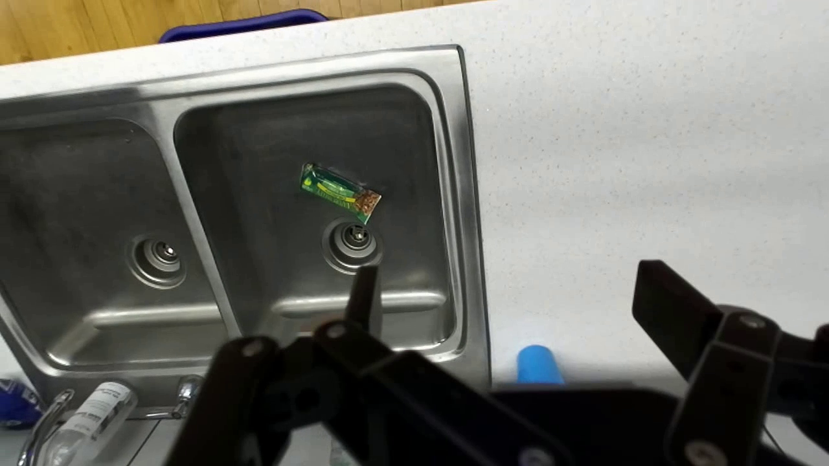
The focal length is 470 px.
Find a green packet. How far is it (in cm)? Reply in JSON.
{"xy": [340, 191], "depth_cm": 78.6}
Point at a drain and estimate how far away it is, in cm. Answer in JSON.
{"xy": [153, 259], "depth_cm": 90.7}
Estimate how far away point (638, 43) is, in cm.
54.9
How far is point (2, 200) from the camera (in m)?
0.804
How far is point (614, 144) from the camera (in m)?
0.601
